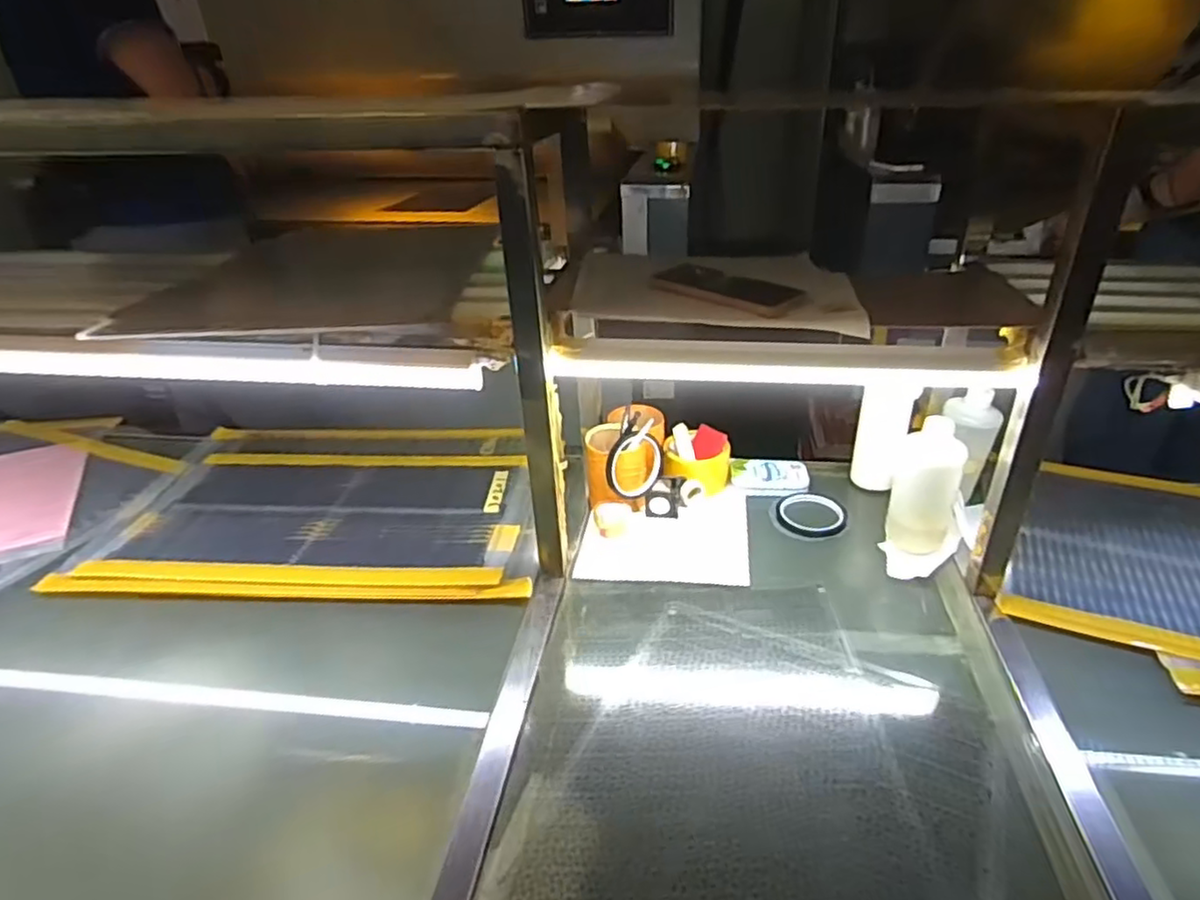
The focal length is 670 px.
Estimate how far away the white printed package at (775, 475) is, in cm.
98.4
